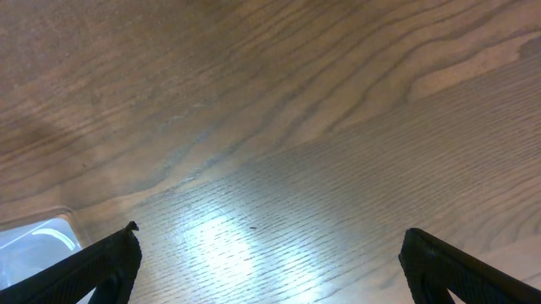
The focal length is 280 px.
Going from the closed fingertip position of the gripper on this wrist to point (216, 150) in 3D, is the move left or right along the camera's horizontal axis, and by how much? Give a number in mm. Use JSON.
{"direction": "left", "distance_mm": 45}

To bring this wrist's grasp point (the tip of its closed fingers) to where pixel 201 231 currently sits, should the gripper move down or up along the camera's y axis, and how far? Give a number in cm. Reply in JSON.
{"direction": "down", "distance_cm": 4.2}

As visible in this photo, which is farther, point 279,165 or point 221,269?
point 221,269

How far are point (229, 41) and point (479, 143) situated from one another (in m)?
0.243

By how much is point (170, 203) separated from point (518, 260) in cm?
35.9

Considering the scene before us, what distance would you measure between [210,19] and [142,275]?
245 millimetres

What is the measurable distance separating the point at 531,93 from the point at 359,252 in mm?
212

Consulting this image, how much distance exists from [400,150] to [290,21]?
14.9 cm

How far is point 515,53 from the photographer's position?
0.234 meters

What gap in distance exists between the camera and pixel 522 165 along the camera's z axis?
25.9cm

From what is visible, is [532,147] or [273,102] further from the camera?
[532,147]

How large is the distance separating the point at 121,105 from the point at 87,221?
0.115m

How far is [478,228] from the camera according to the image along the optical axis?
0.895 ft

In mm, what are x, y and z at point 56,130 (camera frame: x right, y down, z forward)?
(-180, -17, 231)

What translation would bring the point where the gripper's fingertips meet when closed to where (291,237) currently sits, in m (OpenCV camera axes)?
(0.023, 0.049, 0.170)

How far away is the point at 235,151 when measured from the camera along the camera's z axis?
0.243m

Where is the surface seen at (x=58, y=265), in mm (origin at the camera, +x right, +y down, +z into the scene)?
(-52, 29, 68)

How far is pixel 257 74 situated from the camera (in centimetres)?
22.9

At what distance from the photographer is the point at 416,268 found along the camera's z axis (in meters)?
0.084

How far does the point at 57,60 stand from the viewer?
218 mm

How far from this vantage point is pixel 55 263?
10.22 inches

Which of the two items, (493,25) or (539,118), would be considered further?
(539,118)

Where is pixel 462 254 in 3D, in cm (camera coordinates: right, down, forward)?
(5.3, 2.8, 7.4)

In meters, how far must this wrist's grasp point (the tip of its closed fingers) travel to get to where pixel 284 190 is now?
0.160

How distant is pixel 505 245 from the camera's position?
0.279 m
